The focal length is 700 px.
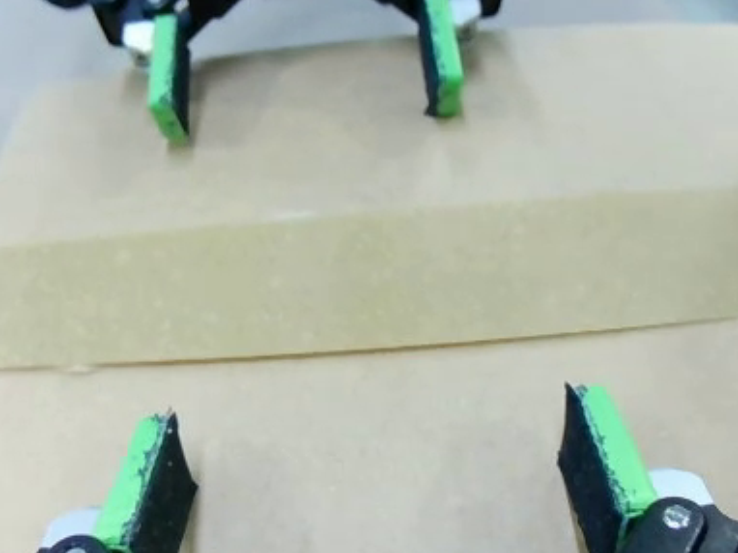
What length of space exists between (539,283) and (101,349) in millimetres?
113

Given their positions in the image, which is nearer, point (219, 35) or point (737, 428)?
point (737, 428)

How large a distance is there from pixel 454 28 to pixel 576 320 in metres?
0.113

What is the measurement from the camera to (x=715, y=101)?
217 millimetres

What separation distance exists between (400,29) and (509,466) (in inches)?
15.02

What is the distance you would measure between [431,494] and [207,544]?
0.157ft

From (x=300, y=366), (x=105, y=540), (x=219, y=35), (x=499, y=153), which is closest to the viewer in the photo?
(x=105, y=540)

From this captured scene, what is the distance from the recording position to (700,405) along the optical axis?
149mm

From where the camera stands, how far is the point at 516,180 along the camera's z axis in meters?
0.199

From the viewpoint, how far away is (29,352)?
17.1 cm

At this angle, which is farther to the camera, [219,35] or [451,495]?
[219,35]

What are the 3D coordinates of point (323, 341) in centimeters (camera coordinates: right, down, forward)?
(-1.1, 1.6, 16.8)

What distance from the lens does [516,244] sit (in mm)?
184

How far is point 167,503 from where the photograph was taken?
0.125 metres

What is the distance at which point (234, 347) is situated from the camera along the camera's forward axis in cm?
16.9

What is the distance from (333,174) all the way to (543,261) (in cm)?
6.7

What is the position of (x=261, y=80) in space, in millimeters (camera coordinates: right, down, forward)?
(-40, -73, 252)

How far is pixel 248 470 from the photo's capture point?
148 mm

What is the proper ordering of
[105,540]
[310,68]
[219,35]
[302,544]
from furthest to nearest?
1. [219,35]
2. [310,68]
3. [302,544]
4. [105,540]

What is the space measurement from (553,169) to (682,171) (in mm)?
41

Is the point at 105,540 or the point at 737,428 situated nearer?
the point at 105,540

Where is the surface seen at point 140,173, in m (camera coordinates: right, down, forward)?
(-0.072, -0.032, 0.212)

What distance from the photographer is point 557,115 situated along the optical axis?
21.6cm
